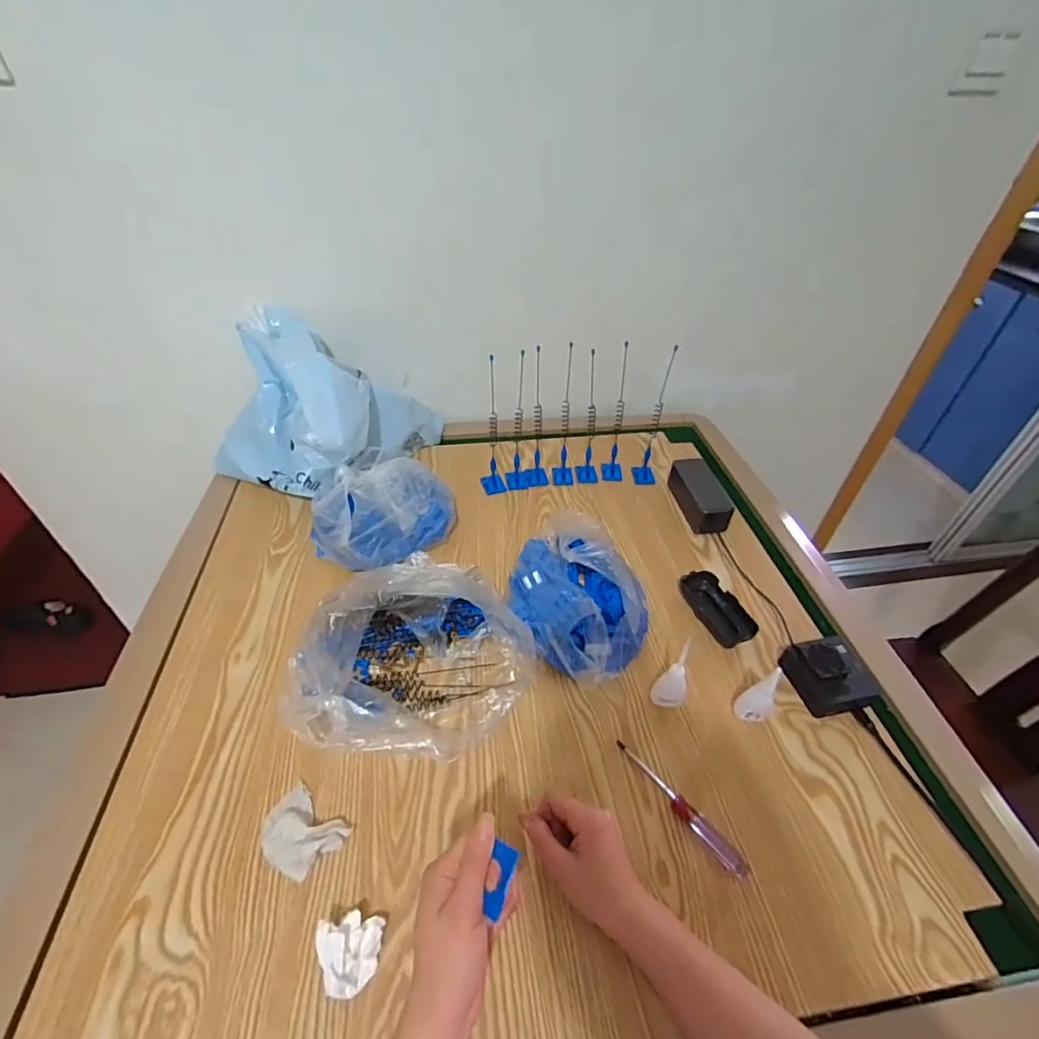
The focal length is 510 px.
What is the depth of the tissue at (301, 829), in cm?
46.4
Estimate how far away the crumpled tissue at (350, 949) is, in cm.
39.9
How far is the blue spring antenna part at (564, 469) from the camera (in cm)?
80.6
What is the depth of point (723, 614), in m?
0.657
